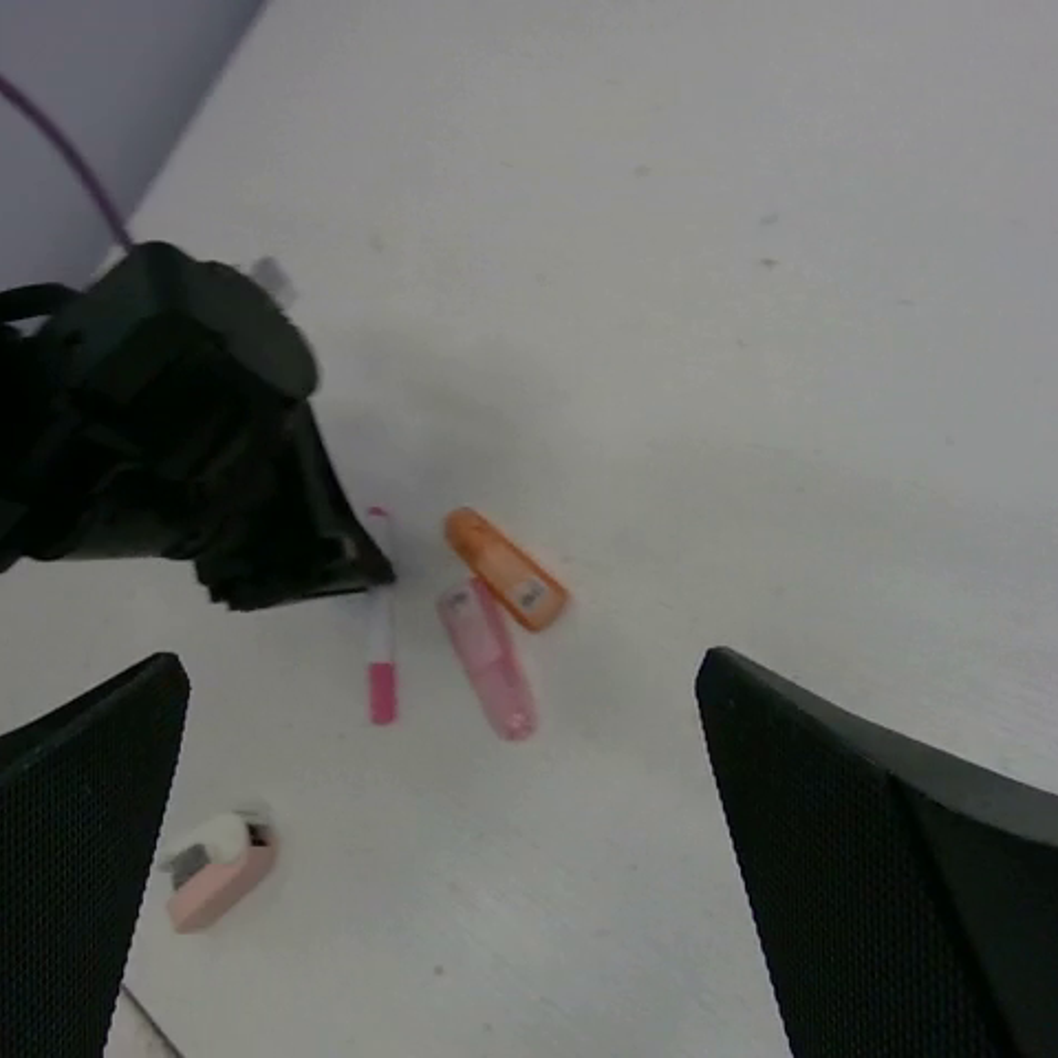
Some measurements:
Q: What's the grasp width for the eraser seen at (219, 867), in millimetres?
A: 41 mm
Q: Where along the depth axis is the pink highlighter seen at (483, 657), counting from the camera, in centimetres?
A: Roughly 41.7 cm from the viewpoint.
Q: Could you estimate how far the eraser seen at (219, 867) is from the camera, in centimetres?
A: I'd say 43.2 cm.
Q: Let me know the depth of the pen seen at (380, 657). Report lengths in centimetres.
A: About 45.7 cm.
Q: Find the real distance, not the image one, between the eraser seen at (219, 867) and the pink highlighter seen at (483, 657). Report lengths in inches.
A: Around 6.7 in.
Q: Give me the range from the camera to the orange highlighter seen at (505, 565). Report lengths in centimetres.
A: 43.0 cm, roughly.
